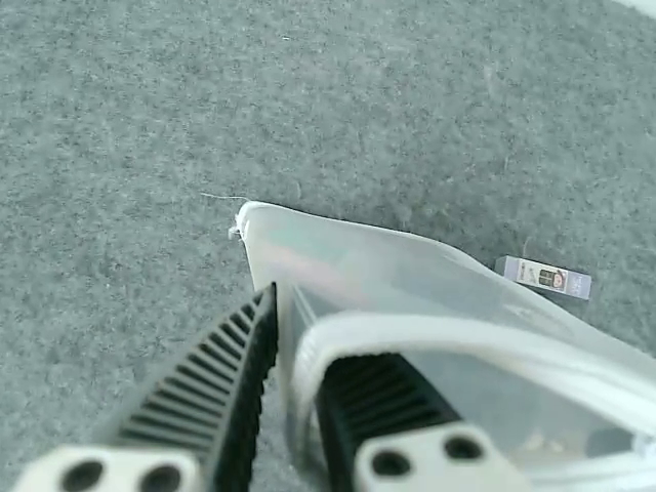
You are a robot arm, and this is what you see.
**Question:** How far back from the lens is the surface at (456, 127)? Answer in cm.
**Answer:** 36

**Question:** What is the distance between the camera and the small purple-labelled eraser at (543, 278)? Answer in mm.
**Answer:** 330

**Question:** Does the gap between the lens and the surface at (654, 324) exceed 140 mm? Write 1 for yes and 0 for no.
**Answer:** 1

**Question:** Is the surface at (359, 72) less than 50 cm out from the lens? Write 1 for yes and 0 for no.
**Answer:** 1

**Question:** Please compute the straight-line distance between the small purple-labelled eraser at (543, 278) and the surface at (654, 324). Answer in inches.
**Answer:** 4

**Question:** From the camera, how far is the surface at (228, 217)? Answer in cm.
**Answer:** 32

